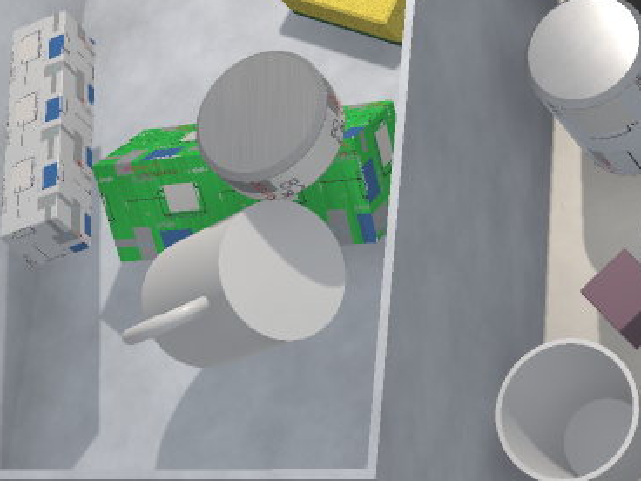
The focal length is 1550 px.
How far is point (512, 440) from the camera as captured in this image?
2.853ft

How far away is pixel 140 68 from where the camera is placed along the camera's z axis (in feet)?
3.868

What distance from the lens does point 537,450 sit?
0.890 m

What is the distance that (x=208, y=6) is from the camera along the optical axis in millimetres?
1169

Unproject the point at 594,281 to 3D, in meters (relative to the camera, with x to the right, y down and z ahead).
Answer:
(0.161, 0.024, 0.913)

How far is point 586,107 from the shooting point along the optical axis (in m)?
0.875

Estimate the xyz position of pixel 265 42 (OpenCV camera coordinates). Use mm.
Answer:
(-40, -145, 1132)

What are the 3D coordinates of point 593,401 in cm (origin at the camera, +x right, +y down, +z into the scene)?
(16.2, 9.5, 92.4)

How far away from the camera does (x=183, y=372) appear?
3.496ft

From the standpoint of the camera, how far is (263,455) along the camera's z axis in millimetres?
1015

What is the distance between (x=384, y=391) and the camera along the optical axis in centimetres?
74.5

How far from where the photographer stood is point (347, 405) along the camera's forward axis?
99.9cm

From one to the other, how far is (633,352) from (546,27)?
0.658 ft

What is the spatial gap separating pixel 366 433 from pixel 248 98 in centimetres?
23.2
